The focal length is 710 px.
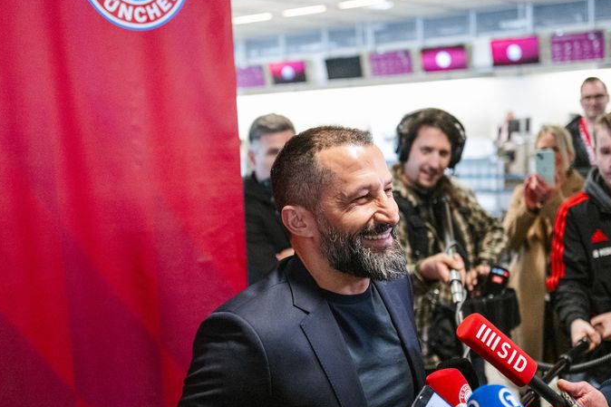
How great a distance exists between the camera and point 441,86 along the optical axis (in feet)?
39.6

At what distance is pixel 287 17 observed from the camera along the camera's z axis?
1122 centimetres

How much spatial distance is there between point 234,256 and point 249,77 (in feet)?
37.4

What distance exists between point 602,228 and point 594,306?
1.02ft

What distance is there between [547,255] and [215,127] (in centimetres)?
212

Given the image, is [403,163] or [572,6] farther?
[572,6]

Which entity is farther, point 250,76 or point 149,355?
point 250,76

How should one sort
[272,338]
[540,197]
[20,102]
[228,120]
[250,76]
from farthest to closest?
[250,76], [540,197], [228,120], [20,102], [272,338]

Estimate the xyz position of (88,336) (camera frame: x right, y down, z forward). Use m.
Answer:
(-0.60, 0.37, 1.97)

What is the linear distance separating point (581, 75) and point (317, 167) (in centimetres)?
997

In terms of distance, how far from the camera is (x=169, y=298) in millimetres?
2108

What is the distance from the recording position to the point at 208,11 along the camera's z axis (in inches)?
83.6

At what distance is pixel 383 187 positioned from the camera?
1.70 metres

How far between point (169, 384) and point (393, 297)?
799 millimetres

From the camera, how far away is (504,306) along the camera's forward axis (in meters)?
2.71

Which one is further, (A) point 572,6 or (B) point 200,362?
(A) point 572,6

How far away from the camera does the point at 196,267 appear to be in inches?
84.7

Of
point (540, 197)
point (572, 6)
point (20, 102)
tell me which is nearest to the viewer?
point (20, 102)

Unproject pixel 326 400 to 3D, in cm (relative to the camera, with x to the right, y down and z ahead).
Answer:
(4, 40, 144)

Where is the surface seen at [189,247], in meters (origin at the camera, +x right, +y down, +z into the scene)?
(-0.35, 0.13, 2.13)

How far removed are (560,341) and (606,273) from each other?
0.63 metres

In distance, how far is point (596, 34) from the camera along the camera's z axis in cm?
978

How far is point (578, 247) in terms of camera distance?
9.24ft
